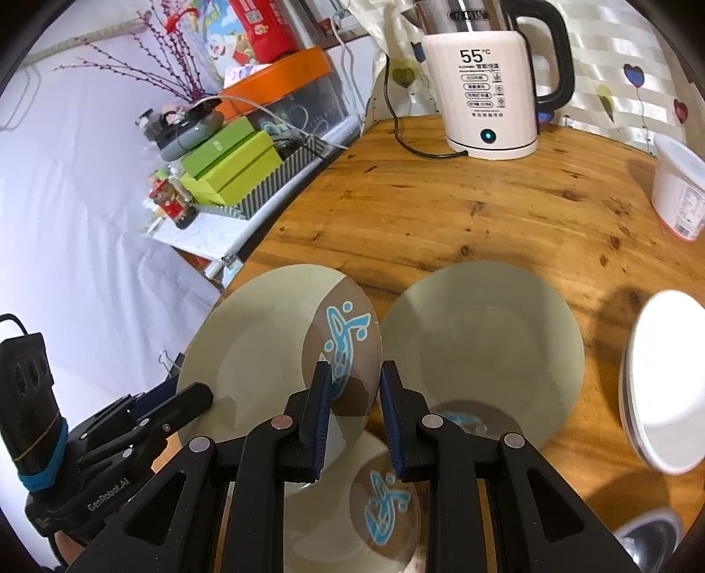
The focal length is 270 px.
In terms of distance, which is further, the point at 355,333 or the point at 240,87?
the point at 240,87

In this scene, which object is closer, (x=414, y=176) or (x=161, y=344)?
(x=414, y=176)

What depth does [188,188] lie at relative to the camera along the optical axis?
52.6 centimetres

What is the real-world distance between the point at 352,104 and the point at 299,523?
774 millimetres

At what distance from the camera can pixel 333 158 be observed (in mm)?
508

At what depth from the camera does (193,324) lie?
42.29 inches

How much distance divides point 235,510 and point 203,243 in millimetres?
523

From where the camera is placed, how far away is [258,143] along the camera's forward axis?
0.421 meters

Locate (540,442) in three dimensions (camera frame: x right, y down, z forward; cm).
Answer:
(11.0, 8.3, 11.2)

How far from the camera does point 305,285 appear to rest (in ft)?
0.547

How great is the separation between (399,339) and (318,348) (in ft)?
0.232

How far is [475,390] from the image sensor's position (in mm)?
158

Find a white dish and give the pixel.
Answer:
[666, 375]

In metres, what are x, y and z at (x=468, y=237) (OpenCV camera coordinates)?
(0.111, -0.059, 0.238)

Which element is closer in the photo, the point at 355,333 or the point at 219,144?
the point at 355,333

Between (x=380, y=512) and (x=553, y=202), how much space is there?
0.325m

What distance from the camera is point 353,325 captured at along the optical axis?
0.444 ft

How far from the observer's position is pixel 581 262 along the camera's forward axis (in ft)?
0.574
